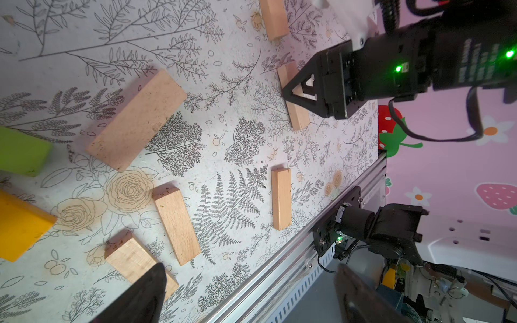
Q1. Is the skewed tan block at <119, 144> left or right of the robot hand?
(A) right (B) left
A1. B

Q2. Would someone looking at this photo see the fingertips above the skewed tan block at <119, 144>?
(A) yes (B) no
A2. B

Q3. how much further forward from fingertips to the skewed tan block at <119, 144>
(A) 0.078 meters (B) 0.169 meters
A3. A

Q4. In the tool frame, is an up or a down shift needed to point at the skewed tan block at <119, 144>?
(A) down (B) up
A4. B

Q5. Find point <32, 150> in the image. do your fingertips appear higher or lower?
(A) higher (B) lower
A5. B

